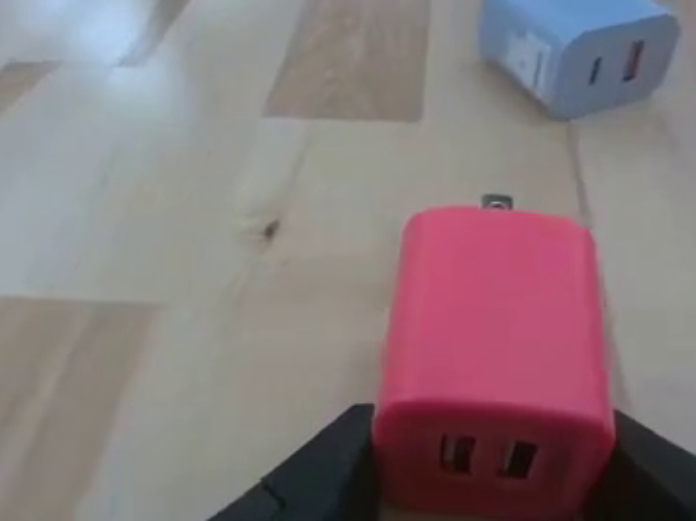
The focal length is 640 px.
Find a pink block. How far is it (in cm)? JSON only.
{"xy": [493, 345], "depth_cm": 8.8}
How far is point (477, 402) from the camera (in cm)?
8.3
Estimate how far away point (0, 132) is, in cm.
17.6
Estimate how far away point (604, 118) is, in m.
0.186
